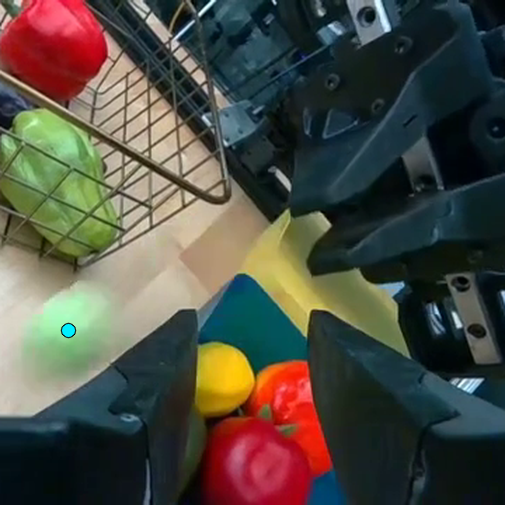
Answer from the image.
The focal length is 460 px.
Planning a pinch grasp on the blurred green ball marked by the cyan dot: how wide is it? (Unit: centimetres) 4.9 cm
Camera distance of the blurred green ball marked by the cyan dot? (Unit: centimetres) 28.6 cm
